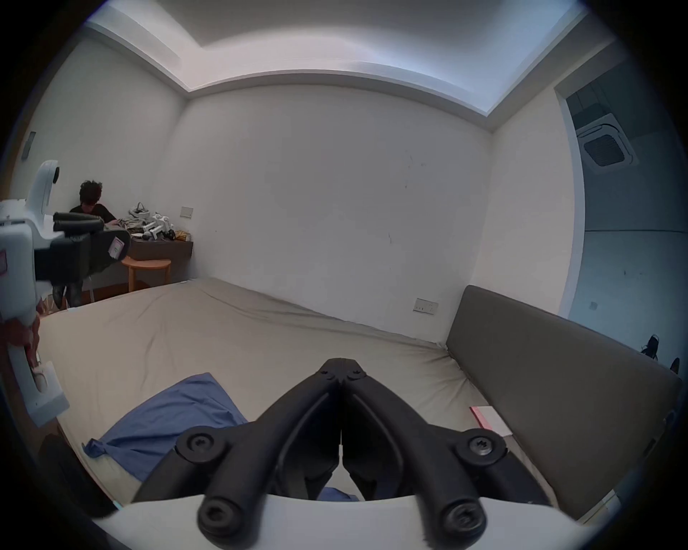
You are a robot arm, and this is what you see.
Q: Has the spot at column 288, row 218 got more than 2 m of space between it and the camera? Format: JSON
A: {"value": false}
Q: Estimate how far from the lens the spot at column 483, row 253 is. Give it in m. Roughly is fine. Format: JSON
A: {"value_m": 1.2}
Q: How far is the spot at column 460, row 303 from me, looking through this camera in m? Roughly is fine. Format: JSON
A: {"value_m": 1.3}
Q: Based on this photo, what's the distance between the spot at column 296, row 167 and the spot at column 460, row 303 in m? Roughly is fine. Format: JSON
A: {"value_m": 1.6}
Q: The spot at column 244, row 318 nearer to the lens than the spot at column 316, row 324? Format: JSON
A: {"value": true}
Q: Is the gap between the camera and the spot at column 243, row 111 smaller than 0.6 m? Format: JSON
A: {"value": false}
